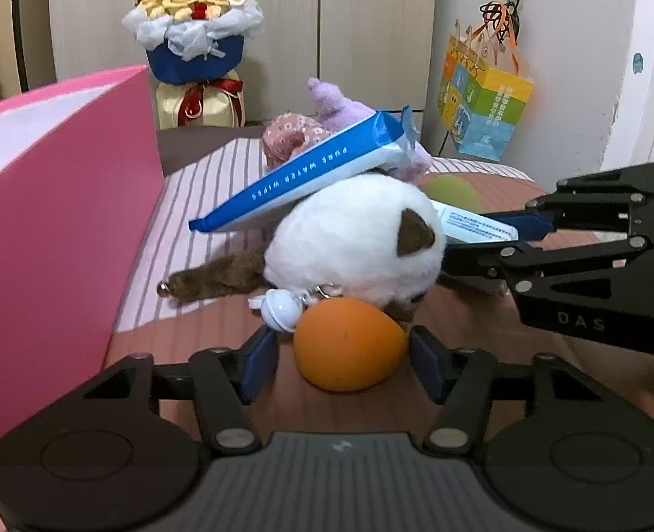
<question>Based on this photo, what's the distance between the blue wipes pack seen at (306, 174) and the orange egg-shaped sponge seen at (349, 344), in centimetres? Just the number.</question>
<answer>8.0</answer>
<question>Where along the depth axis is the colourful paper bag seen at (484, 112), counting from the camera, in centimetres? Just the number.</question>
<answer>61.0</answer>
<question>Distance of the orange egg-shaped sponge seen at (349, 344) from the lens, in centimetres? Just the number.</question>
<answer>13.7</answer>
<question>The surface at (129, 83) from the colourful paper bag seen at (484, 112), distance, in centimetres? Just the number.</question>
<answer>62.7</answer>
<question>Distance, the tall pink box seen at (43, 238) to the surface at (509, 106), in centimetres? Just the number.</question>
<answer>72.7</answer>
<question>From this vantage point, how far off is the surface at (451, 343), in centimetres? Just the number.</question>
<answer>17.7</answer>
